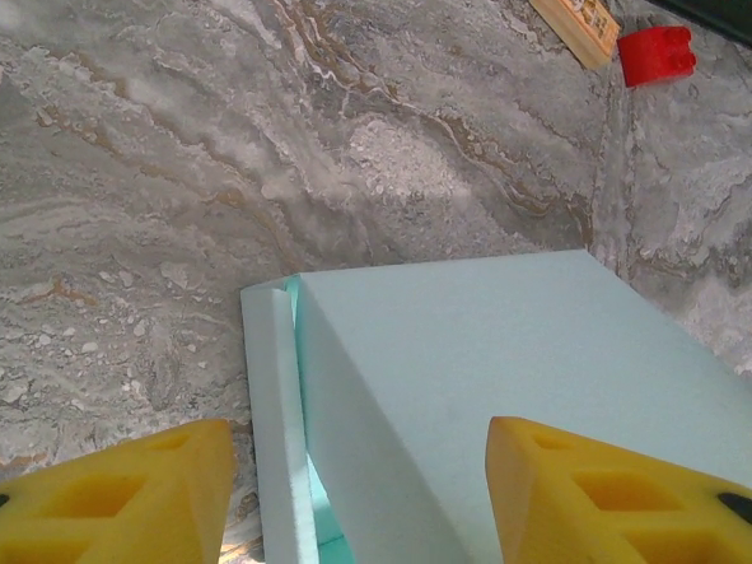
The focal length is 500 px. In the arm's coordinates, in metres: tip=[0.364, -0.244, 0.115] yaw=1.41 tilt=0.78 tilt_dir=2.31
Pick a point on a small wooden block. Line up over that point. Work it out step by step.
Small wooden block: pixel (580, 10)
Spot straight below the gripper: (214, 392)
Offset right in the image ≈ 0.193 m
Offset up in the image ≈ 0.198 m
Image right, in the arm's axes = (cos(yaw), sin(yaw)) = (cos(1.41), sin(1.41)) = (0.160, 0.987)
Image up, in the arm's axes = (-sin(yaw), cos(yaw)) = (-0.987, 0.160)
Move = offset right × image right + offset up × image up = 0.193 × (0.160, 0.987) + 0.198 × (-0.987, 0.160) = (-0.165, 0.222) m
New position = tip + move = (0.364, -0.244) + (-0.165, 0.222) = (0.199, -0.022) m
Length of the move = √((-0.165)² + 0.222²) = 0.277 m
Lined up before the move (within 0.02 m)? 0.277 ≥ 0.02, so no
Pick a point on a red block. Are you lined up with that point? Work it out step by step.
Red block: pixel (657, 55)
Spot straight below the gripper: (214, 392)
Offset right in the image ≈ 0.266 m
Offset up in the image ≈ 0.192 m
Image right, in the arm's axes = (cos(yaw), sin(yaw)) = (cos(1.41), sin(1.41)) = (0.160, 0.987)
Image up, in the arm's axes = (-sin(yaw), cos(yaw)) = (-0.987, 0.160)
Move = offset right × image right + offset up × image up = 0.266 × (0.160, 0.987) + 0.192 × (-0.987, 0.160) = (-0.147, 0.293) m
New position = tip + move = (0.364, -0.244) + (-0.147, 0.293) = (0.217, 0.049) m
Length of the move = √((-0.147)² + 0.293²) = 0.328 m
Lined up (within 0.02 m)? 0.328 ≥ 0.02, so no
